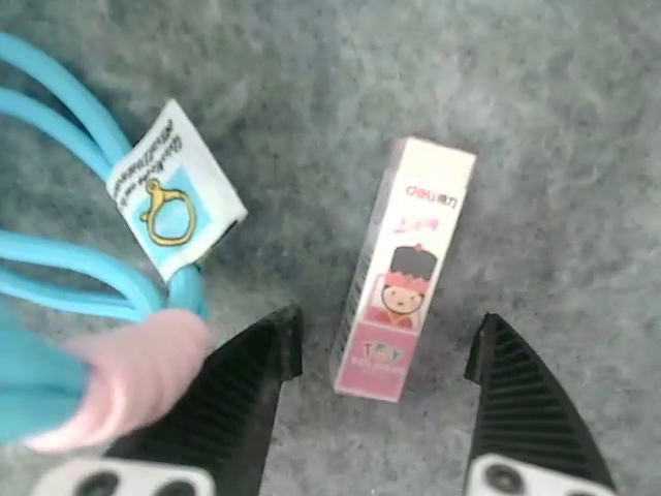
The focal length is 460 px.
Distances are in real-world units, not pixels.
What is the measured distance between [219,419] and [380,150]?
7.0 centimetres

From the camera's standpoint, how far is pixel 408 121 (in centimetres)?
11.4

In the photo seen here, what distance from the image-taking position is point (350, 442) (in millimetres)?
126

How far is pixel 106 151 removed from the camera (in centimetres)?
10.6

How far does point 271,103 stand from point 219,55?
0.052 feet

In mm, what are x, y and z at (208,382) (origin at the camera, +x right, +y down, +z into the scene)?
(-27, 27, 95)

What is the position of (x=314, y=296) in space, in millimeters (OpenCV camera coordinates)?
(-7, 12, 119)

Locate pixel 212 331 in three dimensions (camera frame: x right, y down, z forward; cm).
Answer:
(-3.3, 2.1, 11.9)

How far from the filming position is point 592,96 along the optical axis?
0.117 m

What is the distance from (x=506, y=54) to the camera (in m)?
0.113

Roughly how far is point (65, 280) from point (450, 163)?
9.6 cm

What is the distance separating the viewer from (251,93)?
11.0 cm

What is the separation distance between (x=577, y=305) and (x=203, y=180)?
0.329 feet

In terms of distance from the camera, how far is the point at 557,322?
125mm

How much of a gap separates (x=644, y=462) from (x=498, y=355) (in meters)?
0.070

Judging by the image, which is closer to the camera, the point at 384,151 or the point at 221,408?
the point at 221,408

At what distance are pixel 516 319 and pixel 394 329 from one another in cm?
3.9

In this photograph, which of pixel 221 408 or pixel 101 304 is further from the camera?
pixel 101 304

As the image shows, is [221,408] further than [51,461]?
No

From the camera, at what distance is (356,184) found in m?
0.115

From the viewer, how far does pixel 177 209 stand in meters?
0.098
